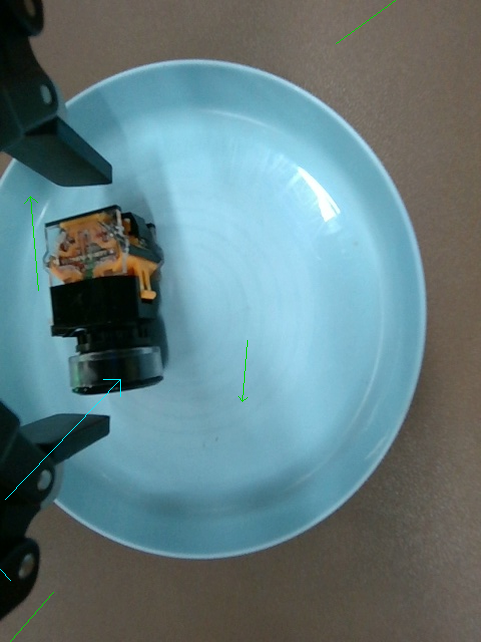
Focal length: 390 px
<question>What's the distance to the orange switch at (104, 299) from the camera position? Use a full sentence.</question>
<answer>From the lens, the orange switch at (104, 299) is about 13.8 centimetres away.</answer>
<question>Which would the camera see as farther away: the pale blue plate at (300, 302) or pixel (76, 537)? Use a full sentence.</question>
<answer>As for the pale blue plate at (300, 302) and pixel (76, 537), the farther away is pixel (76, 537).</answer>
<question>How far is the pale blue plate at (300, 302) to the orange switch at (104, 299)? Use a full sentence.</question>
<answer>The actual distance between the pale blue plate at (300, 302) and the orange switch at (104, 299) is close to 7.1 centimetres.</answer>
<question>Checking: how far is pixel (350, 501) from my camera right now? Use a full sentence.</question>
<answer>From the lens, pixel (350, 501) is about 15.1 centimetres away.</answer>
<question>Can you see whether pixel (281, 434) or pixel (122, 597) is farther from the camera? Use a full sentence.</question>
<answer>Ranking pixel (281, 434) and pixel (122, 597) by depth, the farther comes out as pixel (122, 597).</answer>
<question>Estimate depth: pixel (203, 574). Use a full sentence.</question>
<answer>The range from the camera to pixel (203, 574) is 17.0 centimetres.</answer>
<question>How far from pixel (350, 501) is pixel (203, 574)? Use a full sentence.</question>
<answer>The Euclidean distance from pixel (203, 574) to pixel (350, 501) measures 7.4 centimetres.</answer>
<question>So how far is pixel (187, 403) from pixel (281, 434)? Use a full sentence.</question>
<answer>Pixel (187, 403) and pixel (281, 434) sit about 4.0 centimetres from each other.</answer>
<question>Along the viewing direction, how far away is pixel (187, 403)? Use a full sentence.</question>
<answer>In camera coordinates, pixel (187, 403) has a depth of 16.1 centimetres.</answer>
